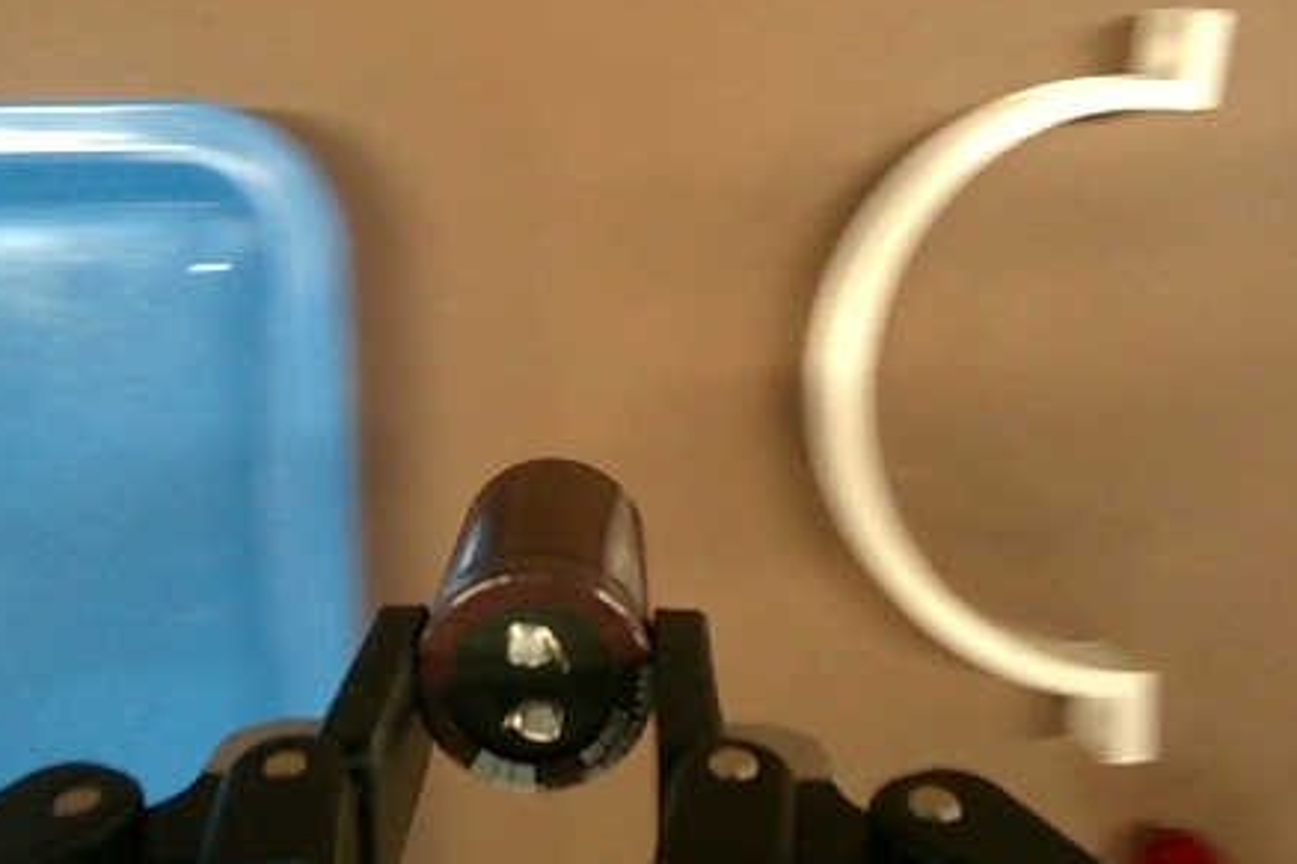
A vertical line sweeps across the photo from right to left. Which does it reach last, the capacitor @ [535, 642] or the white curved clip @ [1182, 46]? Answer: The capacitor.
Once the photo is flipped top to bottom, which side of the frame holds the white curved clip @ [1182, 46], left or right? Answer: Right.
